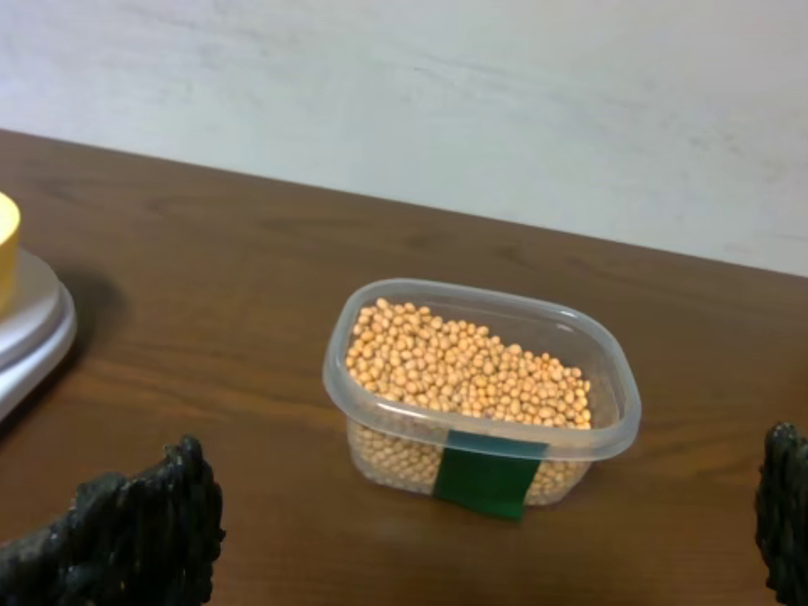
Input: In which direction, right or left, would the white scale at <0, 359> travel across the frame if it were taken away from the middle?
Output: left
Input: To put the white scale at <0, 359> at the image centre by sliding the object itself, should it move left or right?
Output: right
